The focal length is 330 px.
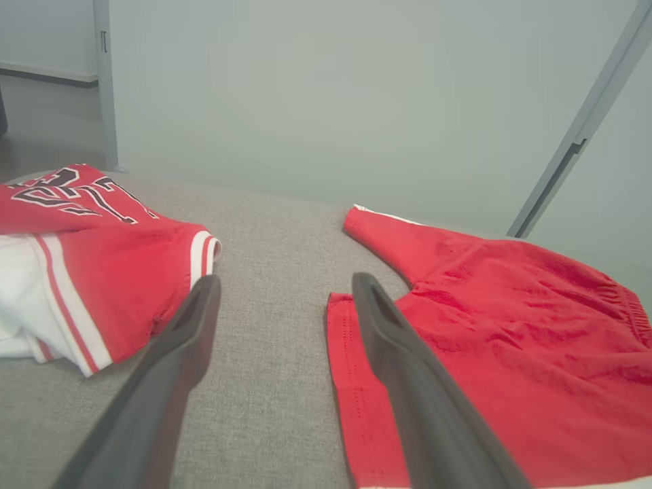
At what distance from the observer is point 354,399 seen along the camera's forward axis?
8.33 inches

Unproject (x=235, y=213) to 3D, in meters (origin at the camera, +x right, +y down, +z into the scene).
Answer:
(-0.105, -0.035, 0.375)

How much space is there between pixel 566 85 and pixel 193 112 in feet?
2.47

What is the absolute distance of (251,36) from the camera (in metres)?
0.56

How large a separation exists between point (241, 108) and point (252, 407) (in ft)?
1.89

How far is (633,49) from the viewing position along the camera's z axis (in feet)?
2.25

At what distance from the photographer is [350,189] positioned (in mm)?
761

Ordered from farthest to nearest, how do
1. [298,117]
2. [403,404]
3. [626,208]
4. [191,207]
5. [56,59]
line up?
[56,59], [626,208], [298,117], [191,207], [403,404]

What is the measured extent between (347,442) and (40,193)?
0.28m

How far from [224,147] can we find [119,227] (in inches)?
19.94

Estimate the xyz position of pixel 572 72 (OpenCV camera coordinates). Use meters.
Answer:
(0.490, -0.344, 0.691)

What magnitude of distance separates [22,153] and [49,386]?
59.67 inches

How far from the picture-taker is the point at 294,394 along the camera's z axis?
208 mm

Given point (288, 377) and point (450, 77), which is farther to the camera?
point (450, 77)

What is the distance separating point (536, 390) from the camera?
0.25 m

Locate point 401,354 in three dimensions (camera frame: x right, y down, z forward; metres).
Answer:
(0.016, 0.025, 0.078)

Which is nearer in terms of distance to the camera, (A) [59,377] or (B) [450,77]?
(A) [59,377]

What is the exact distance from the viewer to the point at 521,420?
22.8cm

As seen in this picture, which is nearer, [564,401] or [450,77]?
[564,401]

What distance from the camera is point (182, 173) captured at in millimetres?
684

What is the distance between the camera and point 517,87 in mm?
691

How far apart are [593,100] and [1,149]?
6.244ft

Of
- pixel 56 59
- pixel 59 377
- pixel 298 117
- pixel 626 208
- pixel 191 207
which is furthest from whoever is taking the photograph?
pixel 56 59
